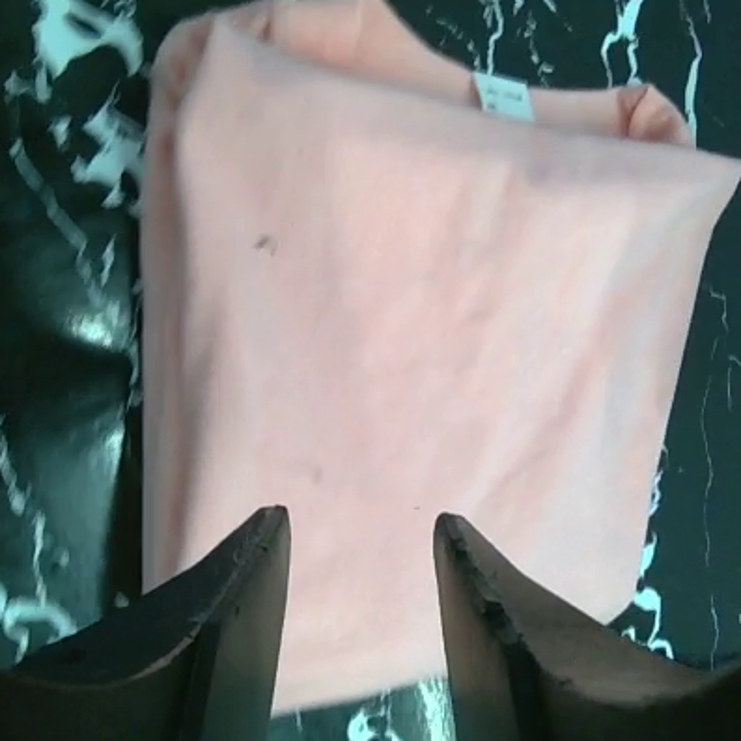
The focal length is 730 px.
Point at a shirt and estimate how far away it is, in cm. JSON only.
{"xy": [405, 335], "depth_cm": 22.9}
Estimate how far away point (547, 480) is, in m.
0.284
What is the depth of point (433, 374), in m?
0.239
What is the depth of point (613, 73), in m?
0.299
